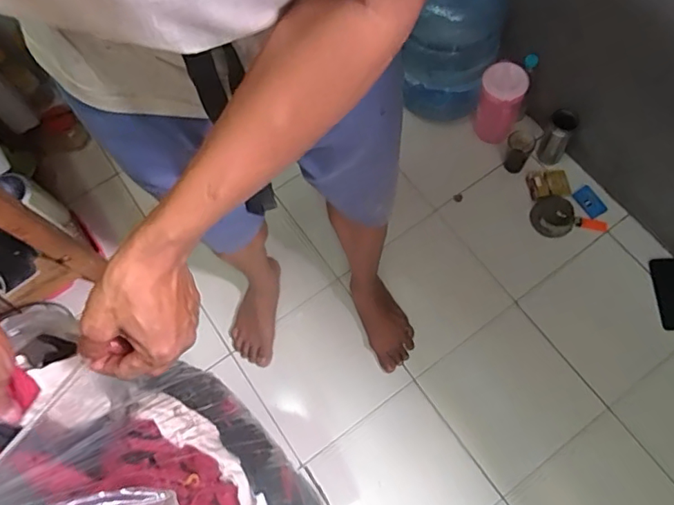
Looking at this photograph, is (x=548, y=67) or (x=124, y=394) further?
(x=548, y=67)

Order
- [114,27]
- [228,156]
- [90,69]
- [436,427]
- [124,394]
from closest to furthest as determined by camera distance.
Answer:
[114,27]
[228,156]
[90,69]
[124,394]
[436,427]

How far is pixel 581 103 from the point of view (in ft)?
3.65

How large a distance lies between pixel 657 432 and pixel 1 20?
5.321 ft

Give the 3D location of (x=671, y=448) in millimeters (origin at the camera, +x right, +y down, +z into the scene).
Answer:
(661, 387, 961)

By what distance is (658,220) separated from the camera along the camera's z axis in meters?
1.09

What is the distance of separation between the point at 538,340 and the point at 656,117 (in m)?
0.51

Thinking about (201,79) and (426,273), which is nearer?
(201,79)

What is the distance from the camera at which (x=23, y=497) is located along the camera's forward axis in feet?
1.43

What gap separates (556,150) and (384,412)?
719 millimetres

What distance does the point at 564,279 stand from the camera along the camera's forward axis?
3.697 ft

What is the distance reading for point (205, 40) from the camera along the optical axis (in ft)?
1.08

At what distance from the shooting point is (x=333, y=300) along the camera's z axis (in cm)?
118.9

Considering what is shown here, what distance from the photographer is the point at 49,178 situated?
133.3cm

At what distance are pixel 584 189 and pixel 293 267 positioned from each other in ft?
2.33

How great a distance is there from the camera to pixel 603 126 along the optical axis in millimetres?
1085

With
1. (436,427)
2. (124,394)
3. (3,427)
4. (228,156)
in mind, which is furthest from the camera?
(436,427)

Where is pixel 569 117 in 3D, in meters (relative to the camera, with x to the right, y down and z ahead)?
(0.528, -0.305, 1.135)

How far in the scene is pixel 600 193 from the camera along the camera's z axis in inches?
45.64

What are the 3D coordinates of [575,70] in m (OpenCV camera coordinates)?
(0.520, -0.396, 1.090)

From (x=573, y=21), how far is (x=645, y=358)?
28.34 inches

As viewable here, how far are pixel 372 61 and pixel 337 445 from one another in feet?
2.98
